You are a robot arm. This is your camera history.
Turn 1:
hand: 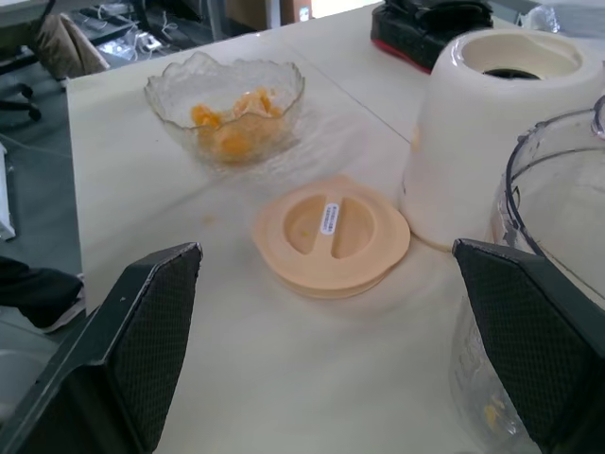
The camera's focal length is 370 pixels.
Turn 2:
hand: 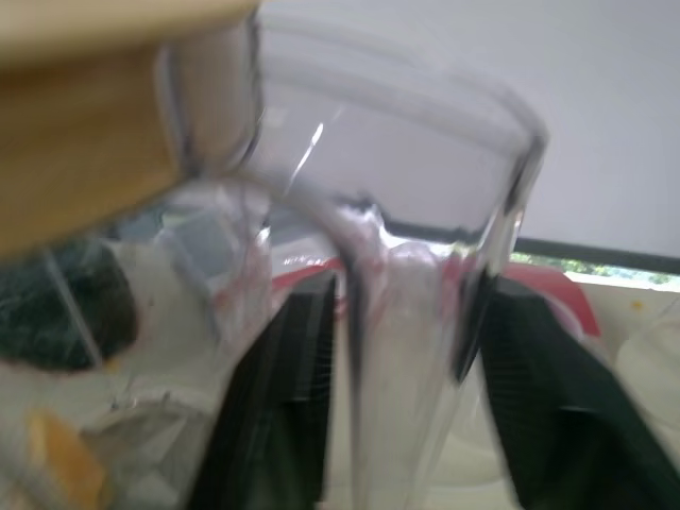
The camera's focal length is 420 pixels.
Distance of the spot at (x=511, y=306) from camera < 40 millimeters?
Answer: No
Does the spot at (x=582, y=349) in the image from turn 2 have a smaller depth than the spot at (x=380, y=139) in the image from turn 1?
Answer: Yes
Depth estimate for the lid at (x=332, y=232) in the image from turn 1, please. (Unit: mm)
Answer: 314
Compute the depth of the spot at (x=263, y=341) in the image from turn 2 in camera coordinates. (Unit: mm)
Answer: 70
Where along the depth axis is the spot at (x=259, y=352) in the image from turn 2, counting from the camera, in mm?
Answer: 68
